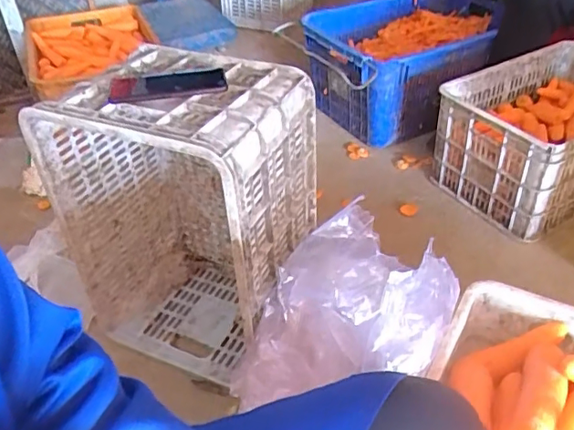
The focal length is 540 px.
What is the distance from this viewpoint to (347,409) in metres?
0.43

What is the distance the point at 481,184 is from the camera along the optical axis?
130.7cm

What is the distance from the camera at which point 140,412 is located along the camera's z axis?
35.7cm

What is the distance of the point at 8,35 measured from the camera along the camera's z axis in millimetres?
1795

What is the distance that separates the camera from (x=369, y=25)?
64.27 inches

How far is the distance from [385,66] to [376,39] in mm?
400

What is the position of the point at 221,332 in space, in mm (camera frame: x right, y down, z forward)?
(-129, 233, 1073)

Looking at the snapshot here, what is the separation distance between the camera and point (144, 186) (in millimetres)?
1066

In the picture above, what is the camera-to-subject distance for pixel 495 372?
73.1 cm

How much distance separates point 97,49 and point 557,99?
1.34m

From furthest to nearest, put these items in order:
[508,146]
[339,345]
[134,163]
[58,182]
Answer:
[508,146] > [134,163] > [58,182] > [339,345]

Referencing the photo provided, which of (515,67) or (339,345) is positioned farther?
(515,67)

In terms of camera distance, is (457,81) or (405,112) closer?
(457,81)

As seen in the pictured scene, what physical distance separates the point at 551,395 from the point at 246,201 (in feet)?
1.48

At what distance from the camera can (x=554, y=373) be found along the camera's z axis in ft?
2.13

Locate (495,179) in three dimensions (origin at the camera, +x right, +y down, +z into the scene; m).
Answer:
(0.491, -0.085, 1.261)

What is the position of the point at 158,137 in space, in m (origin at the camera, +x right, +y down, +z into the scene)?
(-0.163, -0.099, 0.692)

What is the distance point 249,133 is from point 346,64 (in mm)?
858

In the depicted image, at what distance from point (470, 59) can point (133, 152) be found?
3.419 feet

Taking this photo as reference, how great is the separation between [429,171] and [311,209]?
62.8cm

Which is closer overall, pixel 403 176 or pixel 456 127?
pixel 456 127

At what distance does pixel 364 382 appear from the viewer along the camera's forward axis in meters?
0.46

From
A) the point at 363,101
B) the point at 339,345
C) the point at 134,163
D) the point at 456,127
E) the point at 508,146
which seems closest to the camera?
the point at 339,345
